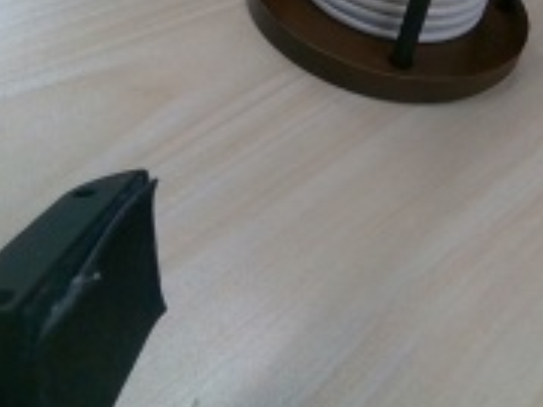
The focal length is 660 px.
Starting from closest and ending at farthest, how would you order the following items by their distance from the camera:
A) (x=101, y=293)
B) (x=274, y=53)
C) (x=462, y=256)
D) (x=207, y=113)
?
(x=101, y=293) < (x=462, y=256) < (x=207, y=113) < (x=274, y=53)

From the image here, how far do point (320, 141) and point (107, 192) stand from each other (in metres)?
0.12

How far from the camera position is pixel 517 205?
19.4 centimetres

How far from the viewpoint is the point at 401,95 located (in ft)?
0.70

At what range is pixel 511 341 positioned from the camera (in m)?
0.16

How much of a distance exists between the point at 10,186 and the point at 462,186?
12.6 centimetres

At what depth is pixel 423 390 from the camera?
6.00 inches

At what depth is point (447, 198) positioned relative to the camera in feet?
0.63

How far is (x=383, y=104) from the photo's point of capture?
214mm

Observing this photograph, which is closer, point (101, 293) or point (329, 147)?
point (101, 293)

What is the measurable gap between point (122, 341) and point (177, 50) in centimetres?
14.6

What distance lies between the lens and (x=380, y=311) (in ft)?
0.54

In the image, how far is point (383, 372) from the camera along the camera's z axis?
0.506 ft

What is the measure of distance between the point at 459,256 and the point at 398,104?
0.06 metres

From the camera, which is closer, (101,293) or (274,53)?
(101,293)

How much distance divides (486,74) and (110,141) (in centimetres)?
12.4

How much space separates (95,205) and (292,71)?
14.3 cm

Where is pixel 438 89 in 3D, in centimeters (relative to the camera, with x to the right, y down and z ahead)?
(5.6, -3.8, 21.3)

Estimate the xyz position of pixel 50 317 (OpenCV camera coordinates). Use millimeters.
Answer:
(-22, 11, 69)

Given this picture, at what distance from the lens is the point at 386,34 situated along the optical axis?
21.7 centimetres

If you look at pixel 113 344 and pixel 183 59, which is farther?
pixel 183 59

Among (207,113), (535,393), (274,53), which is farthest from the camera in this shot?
(274,53)

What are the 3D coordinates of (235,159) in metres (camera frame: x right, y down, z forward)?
(-0.010, -0.013, 0.190)
